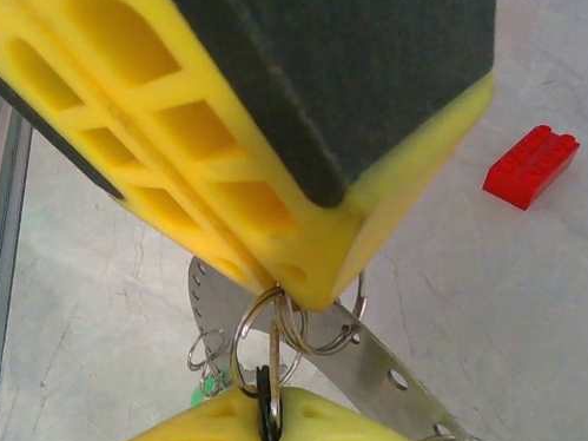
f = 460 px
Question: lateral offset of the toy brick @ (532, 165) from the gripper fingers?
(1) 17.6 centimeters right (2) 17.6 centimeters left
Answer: 1

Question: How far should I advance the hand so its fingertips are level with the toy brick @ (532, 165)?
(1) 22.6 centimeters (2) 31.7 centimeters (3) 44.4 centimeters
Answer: 1

